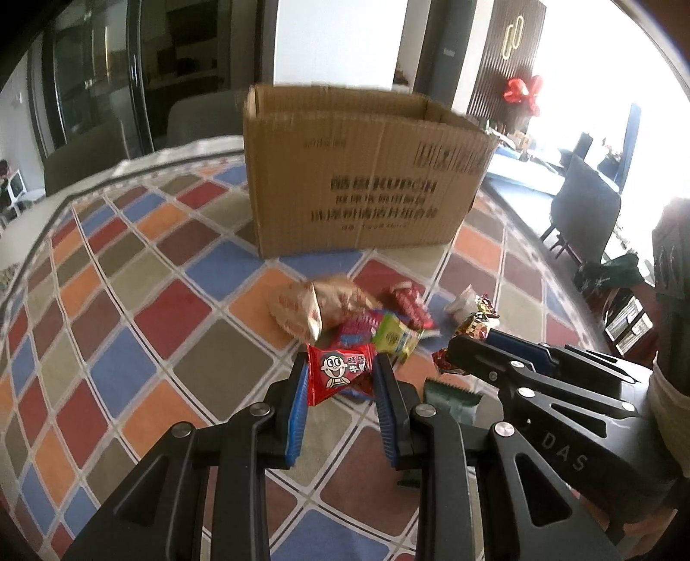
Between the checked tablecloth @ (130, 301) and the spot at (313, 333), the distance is 20.5 cm.
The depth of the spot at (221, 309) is 22.3 cm.
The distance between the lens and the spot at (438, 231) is 28.6 cm.
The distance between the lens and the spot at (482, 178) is 22.8 cm.
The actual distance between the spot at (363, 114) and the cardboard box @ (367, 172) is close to 14.6 cm.
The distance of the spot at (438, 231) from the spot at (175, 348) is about 29.6 cm.
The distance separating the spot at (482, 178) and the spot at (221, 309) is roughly 28.7 cm.
